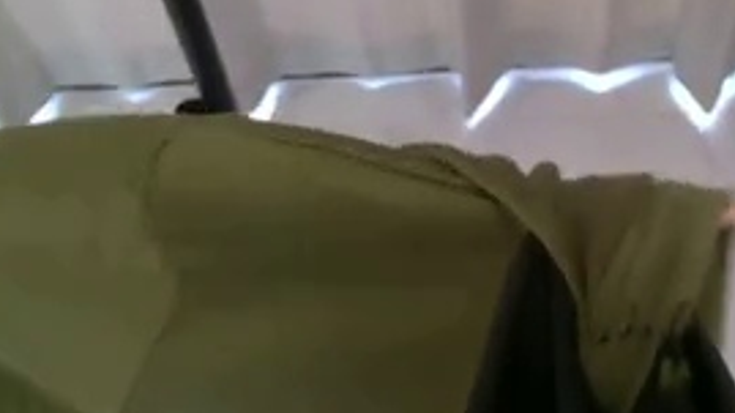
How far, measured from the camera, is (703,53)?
1413 mm

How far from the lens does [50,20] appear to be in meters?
1.54

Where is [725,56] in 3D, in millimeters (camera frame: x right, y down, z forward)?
(580, -245, 1379)

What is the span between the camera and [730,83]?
1497 mm

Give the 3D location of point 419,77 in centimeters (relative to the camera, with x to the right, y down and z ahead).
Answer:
(9.9, -22.6, 159.0)

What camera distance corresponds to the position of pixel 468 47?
142.4 cm

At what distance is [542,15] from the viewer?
1467mm

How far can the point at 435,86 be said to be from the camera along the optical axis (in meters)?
1.58

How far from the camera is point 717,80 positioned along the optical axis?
1415 mm

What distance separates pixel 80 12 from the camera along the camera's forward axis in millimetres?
1519

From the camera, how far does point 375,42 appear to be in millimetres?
1524
